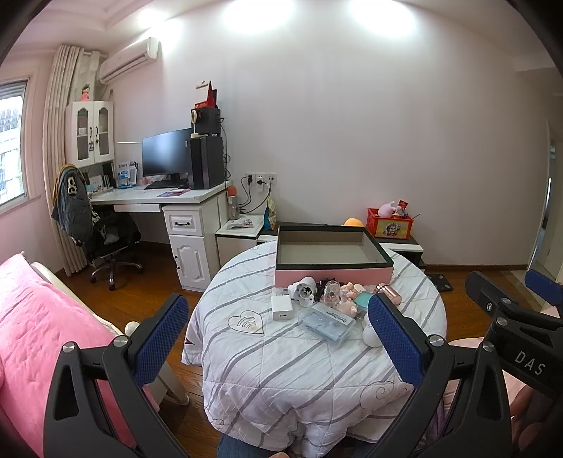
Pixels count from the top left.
The photo places the spot at x=198, y=159 at a depth of 4.4 feet.
The photo places the spot at x=424, y=266 at a depth of 4.2 feet.
The photo places the spot at x=306, y=150 at a depth of 5.0 feet.
